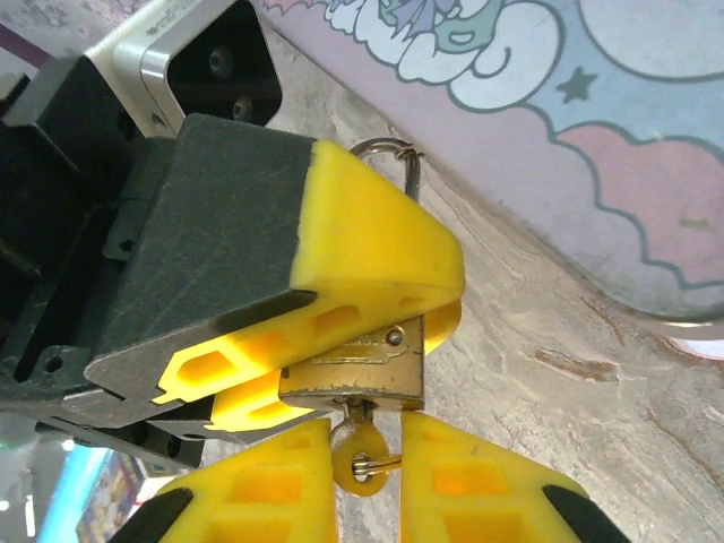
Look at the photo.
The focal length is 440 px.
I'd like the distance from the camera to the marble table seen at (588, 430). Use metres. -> About 0.128 m.
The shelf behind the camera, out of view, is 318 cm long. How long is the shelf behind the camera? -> The shelf is 318 cm long.
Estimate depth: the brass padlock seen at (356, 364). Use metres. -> 0.089 m.
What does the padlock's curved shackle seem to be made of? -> It seems to be made of metal.
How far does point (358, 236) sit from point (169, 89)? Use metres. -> Approximately 0.081 m.
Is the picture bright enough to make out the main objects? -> Yes, the scene is well lit and the main objects are easy to make out.
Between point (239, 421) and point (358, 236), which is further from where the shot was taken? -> Probably point (239, 421).
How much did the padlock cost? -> I can't tell the padlock's price from the photo.
